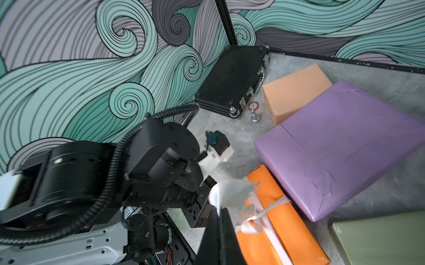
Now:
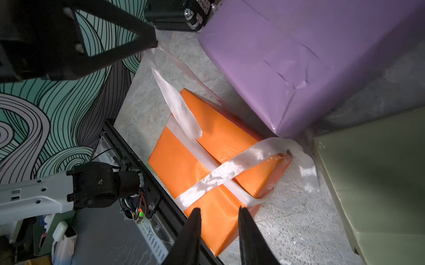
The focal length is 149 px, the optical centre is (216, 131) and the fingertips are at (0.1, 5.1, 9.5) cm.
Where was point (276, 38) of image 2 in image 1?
[309, 161]
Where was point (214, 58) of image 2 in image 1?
[265, 156]
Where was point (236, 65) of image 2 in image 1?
[283, 168]
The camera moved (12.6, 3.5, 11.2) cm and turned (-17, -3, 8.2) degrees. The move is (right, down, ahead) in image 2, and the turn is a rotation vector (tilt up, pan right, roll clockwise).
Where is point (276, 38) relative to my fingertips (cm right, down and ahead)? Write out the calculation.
Match in image 1: (309, 161)
Lens distortion: small, but non-square pixels can throw off triangulation
Estimated depth ≈ 15.7 cm
Right of the camera ≈ 6.3 cm
Down from the camera ≈ -9.1 cm
Offset = (right, down, depth) - fingertips = (6.3, -9.1, 15.7) - (0.1, 5.1, 9.5) = (6.2, -14.2, 6.2) cm
Between the fingers? no
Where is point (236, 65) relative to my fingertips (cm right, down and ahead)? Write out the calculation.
Match in image 1: (283, 168)
Lens distortion: small
Corrected for the turn = (283, 168) rotated by (17, 3, -8.2) degrees = (293, 113)
Disparity in x = 293 - 236 = 57 px
Pixels from centre = 293 - 216 = 77 px
Depth = (focal length · move right - pixels from centre · move ahead) / disparity = (149 · 12.6 - 77 · 11.2) / 57 = (1877.4 - 862.4) / 57 = 1015 / 57 = 17.8 cm
Right of the camera ≈ 2.4 cm
Down from the camera ≈ -7.4 cm
Offset = (right, down, depth) - fingertips = (2.4, -7.4, 17.8) - (0.1, 5.1, 9.5) = (2.3, -12.5, 8.3) cm
Between the fingers? no
